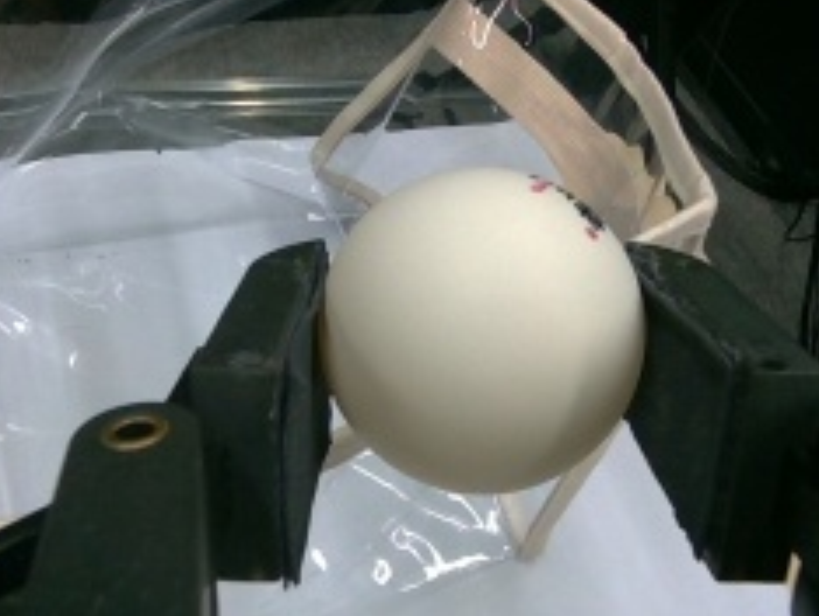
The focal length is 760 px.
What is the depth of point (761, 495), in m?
0.074
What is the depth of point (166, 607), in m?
0.050
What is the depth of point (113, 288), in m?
0.372
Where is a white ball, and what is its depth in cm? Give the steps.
Pixel: (481, 327)
Opposite edges: (323, 330), (642, 330)
Span in the image = 642 − 323 = 319 px
Physical span ≈ 3.7 cm
Depth = focal length × physical span ÷ span in the image = 760 × 3.7 ÷ 319 = 8.8 cm
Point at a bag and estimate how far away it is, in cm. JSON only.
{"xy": [85, 113], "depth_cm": 32.9}
